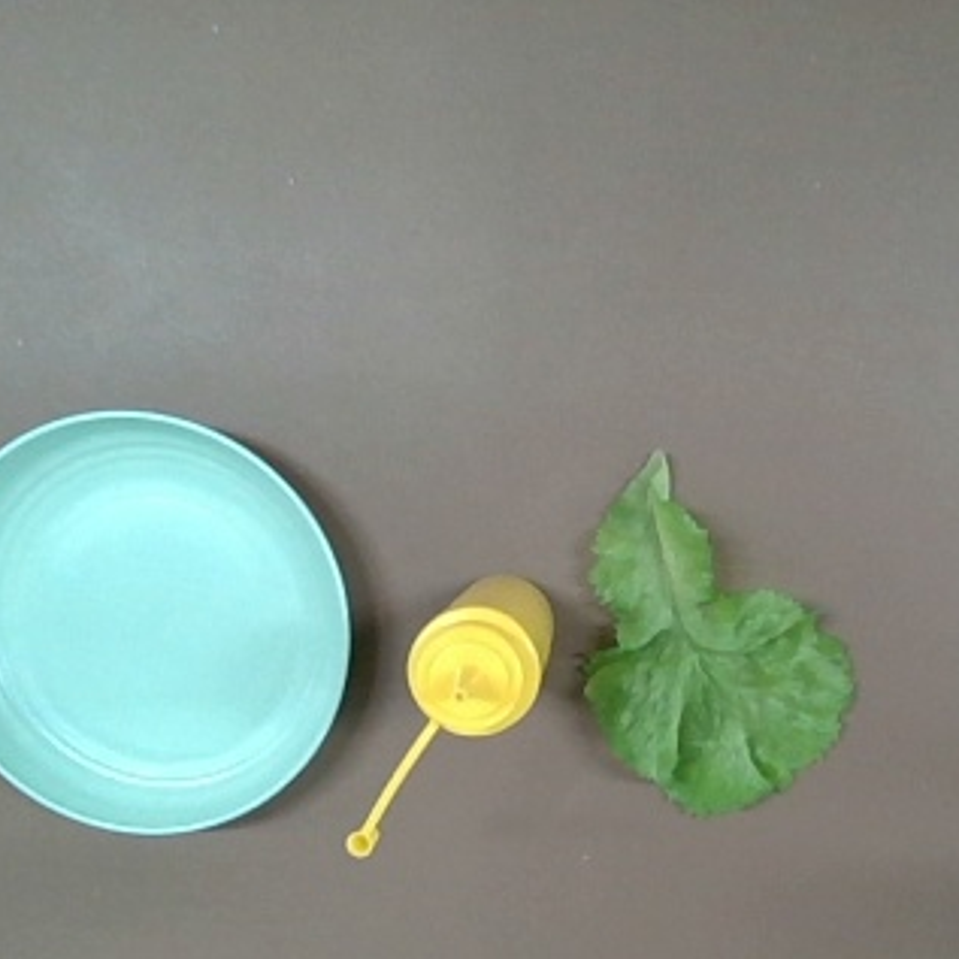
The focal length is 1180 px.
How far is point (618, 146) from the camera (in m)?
0.52
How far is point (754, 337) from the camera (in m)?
0.54
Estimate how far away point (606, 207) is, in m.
0.53
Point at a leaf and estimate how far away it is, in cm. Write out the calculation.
Pixel: (718, 694)
Edge pixels: (593, 555), (798, 769)
Size in pixels = √((798 − 593)² + (769 − 555)²) = 296 px
True size ≈ 14.1 cm
Distance = focal length × true size / size in pixels = 1180 × 14.1 / 296 = 56.2 cm
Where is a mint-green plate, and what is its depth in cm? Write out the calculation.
Pixel: (140, 621)
Edge pixels: (137, 412), (137, 833)
Size in pixels = 833 − 412 = 421 px
True size ≈ 19.7 cm
Distance = focal length × true size / size in pixels = 1180 × 19.7 / 421 = 55.2 cm
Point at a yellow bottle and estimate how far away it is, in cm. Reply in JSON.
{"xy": [476, 664], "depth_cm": 41.0}
